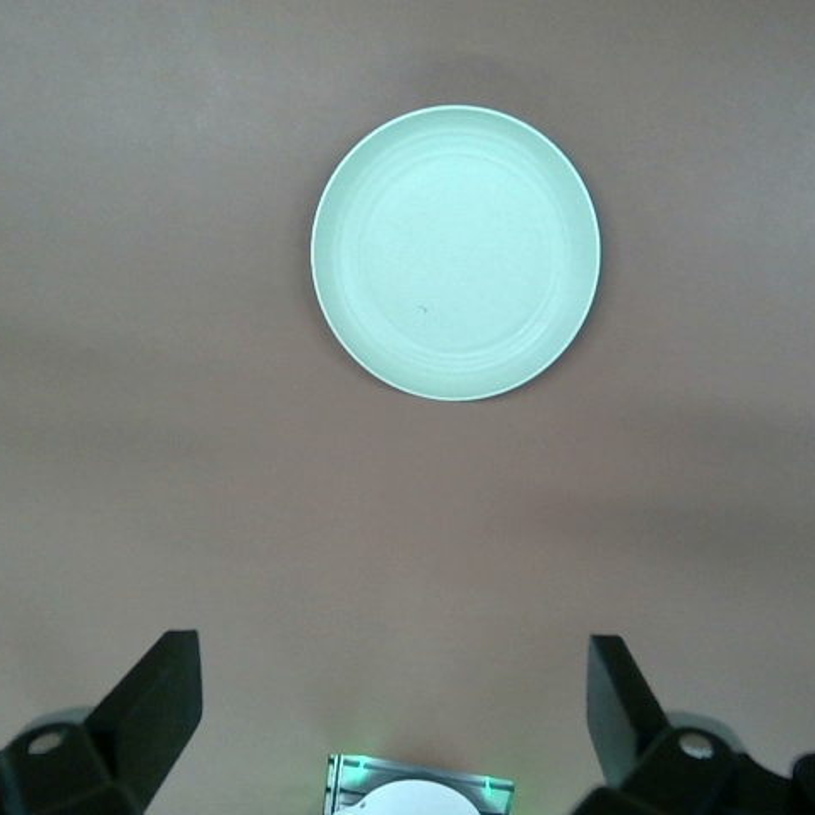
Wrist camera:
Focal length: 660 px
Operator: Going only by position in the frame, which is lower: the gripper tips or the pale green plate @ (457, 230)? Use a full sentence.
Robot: In the frame, the gripper tips appear lower than the pale green plate @ (457, 230).
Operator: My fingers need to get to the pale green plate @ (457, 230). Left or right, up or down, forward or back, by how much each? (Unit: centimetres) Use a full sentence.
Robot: In the tool frame, the pale green plate @ (457, 230) is offset from the fingertips by 2.5 cm right, 16.1 cm up and 38.3 cm forward.
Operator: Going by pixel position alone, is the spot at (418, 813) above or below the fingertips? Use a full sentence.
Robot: The spot at (418, 813) appears below the fingertips in the image.
